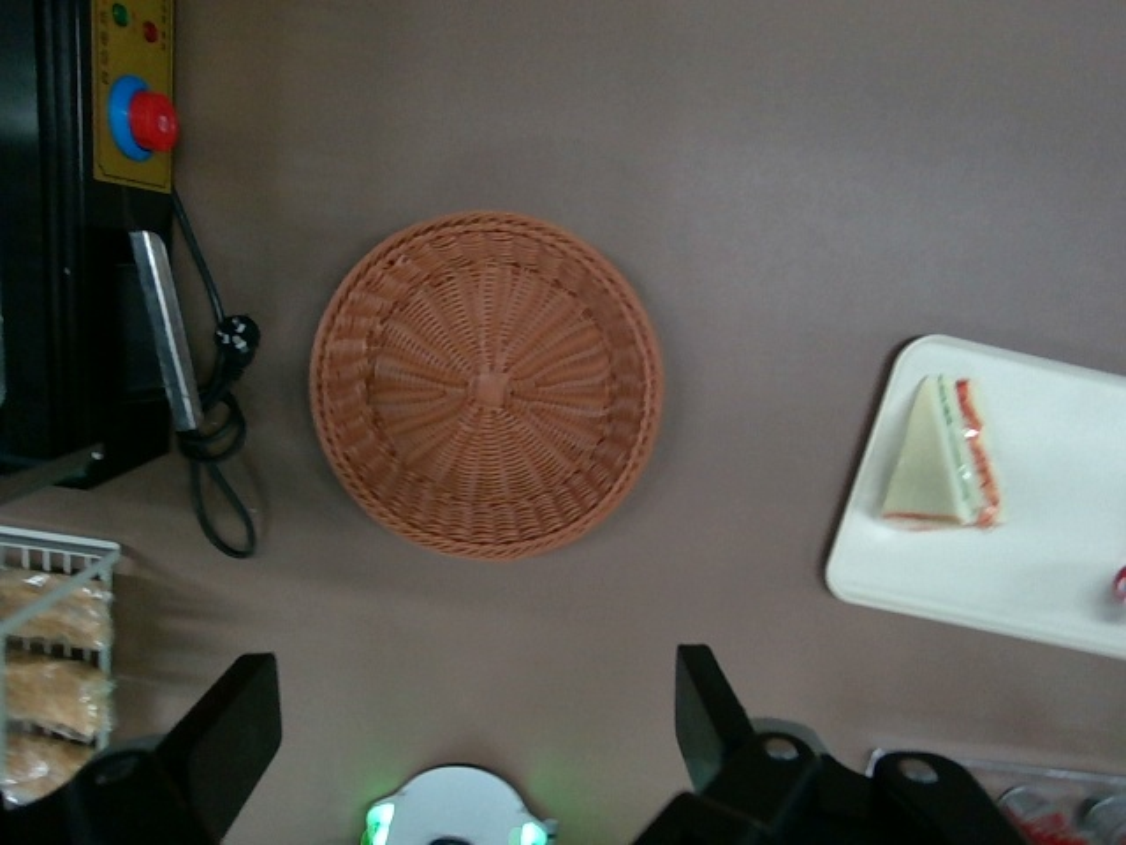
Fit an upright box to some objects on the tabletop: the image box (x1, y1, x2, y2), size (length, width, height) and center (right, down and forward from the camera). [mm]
round wicker basket: [311, 211, 663, 560], [281, 281, 56], [-62, -30, 593] mm

